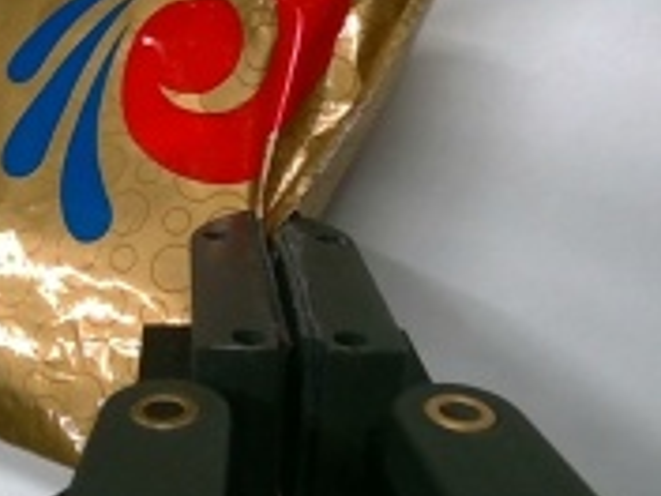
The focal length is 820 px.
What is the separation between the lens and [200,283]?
0.085 metres

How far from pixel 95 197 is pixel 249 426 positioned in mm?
49

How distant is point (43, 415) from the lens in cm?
9.6

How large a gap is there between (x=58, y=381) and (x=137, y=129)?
0.038 m

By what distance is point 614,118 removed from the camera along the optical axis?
0.420ft

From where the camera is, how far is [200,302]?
3.22 inches

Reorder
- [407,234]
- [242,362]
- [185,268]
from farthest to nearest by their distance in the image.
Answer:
[407,234], [185,268], [242,362]

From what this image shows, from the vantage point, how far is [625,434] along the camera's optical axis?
0.352 ft

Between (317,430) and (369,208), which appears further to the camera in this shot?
(369,208)

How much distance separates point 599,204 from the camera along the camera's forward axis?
4.81 inches

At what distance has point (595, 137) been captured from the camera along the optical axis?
5.01 inches

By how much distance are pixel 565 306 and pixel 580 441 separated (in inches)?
0.72

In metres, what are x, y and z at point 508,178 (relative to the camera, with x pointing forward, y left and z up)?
(0.128, -0.026, 0.010)

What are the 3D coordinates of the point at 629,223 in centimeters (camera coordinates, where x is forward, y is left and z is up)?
(12.0, -4.0, 0.3)

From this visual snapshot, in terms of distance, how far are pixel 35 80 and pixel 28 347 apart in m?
0.043

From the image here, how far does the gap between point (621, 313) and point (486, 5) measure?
0.193 ft

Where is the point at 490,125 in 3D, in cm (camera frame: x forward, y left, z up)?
(13.3, -2.4, 1.9)

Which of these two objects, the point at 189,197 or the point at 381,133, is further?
the point at 381,133

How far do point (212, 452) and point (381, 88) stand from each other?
63 millimetres

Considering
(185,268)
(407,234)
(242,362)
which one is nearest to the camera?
(242,362)

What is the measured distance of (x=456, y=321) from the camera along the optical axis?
11.9 cm

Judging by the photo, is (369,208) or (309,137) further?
(369,208)

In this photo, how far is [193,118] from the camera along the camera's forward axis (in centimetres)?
10.4
